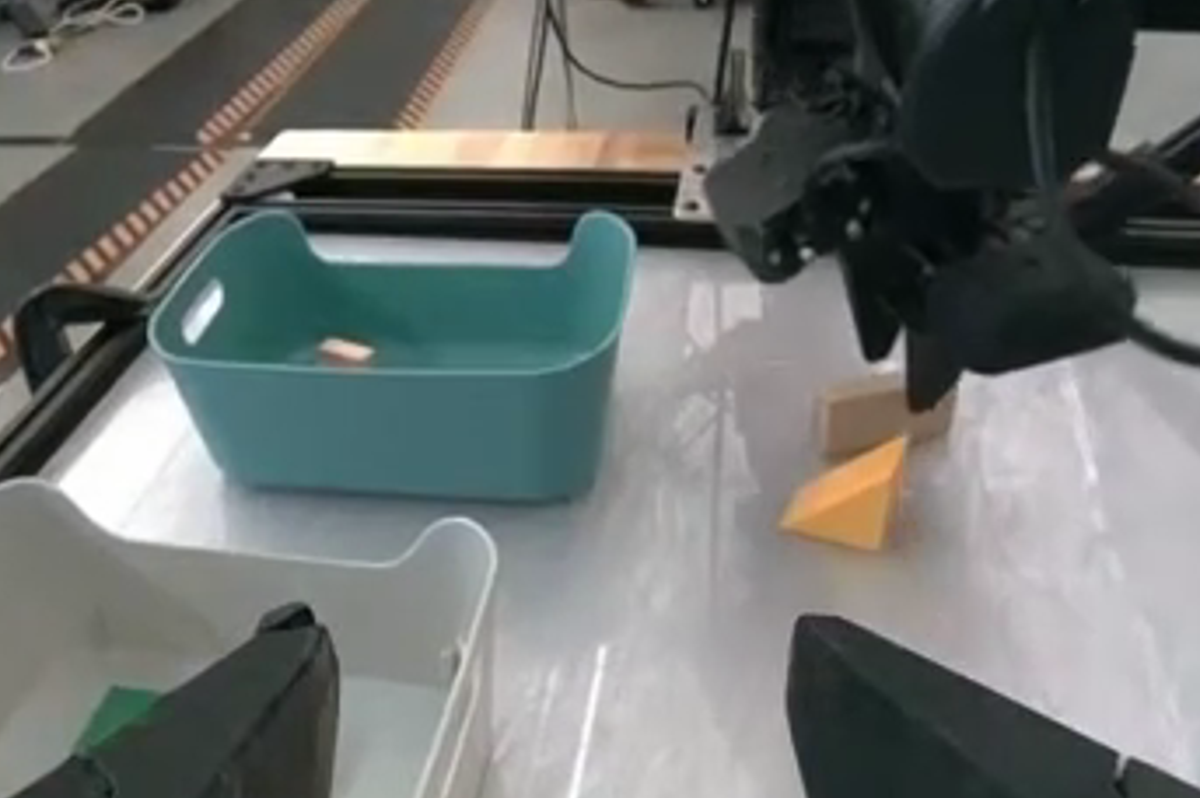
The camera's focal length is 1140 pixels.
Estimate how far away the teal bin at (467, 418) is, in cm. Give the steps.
Real size ≈ 19.5 cm
Edge pixels: (159, 357), (613, 357)
Size in the image = 613 − 159 = 454 px
Distance = focal length × real size ÷ size in the image = 1140 × 19.5 ÷ 454 = 49.0 cm
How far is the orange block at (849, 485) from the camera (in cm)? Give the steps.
Real size ≈ 3.5 cm
Edge pixels: (817, 477), (899, 498)
Size in the image = √((899 − 817)² + (498 − 477)²) = 85 px
Distance = focal length × real size ÷ size in the image = 1140 × 3.5 ÷ 85 = 46.9 cm
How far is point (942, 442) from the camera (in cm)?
53.5
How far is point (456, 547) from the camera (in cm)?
38.9
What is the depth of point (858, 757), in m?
0.091
